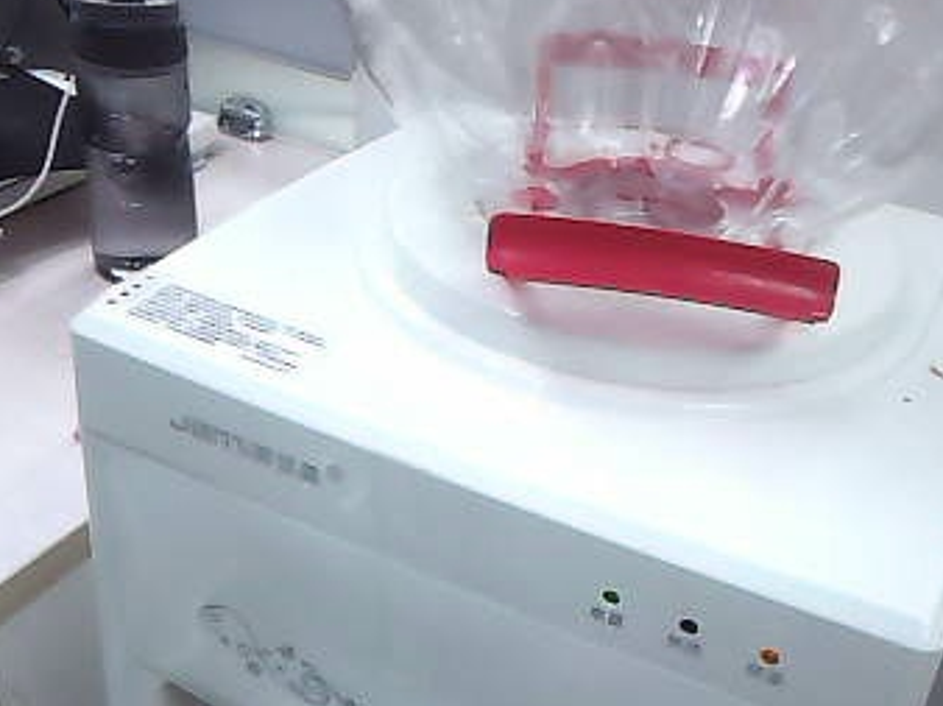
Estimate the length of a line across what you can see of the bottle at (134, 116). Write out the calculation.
Actual span ~ 6.3 cm
Edge pixels: (86, 119), (186, 113)
Span in the image = sqrt((186 - 86)**2 + (119 - 113)**2) = 100 px
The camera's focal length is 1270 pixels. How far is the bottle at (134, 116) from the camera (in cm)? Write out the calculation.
Distance = focal length * actual span / span in the image = 1270 * 6.3 / 100 = 80.0 cm
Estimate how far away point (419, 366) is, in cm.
42.1
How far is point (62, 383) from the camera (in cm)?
77.0
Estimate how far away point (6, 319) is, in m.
0.823
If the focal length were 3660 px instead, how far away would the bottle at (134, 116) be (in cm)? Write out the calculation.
Distance = focal length * actual span / span in the image = 3660 * 6.3 / 100 = 230.6 cm
